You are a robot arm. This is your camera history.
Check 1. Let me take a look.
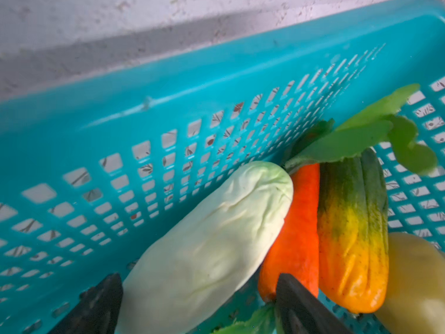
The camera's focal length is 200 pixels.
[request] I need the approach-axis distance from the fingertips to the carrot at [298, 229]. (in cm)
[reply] 4.2 centimeters
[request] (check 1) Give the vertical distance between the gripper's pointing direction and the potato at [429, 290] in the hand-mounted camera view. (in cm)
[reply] 3.7 centimeters down
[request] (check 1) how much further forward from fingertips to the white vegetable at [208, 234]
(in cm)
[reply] 2.2 centimeters
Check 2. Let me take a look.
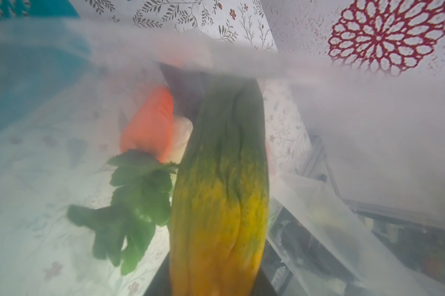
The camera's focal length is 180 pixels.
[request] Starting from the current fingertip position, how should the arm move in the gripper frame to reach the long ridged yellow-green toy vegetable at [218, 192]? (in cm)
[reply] 0.4 centimeters to the right, 4.4 centimeters up, 0.3 centimeters back
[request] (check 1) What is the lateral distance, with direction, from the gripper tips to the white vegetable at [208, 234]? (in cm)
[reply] 0.6 centimeters to the right
